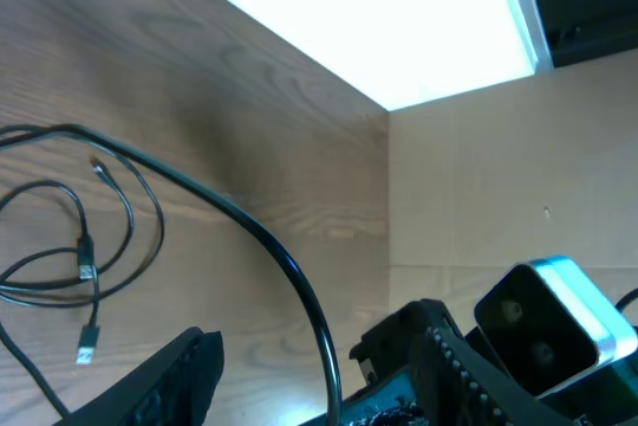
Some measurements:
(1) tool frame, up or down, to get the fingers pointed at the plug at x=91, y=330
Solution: down
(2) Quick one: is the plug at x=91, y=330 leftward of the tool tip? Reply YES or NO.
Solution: YES.
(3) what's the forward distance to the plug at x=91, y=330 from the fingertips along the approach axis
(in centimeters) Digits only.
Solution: 24.3
